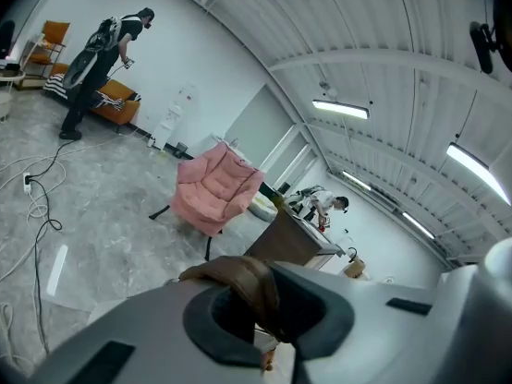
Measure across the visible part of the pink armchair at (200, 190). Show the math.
Real size: about 53.0 cm
Edges: (177, 173), (235, 216)
Size in the image = sqrt((235 - 177)^2 + (216 - 173)^2) = 72 px
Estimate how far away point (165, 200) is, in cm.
133.9
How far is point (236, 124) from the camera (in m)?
3.053
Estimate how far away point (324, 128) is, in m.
3.268
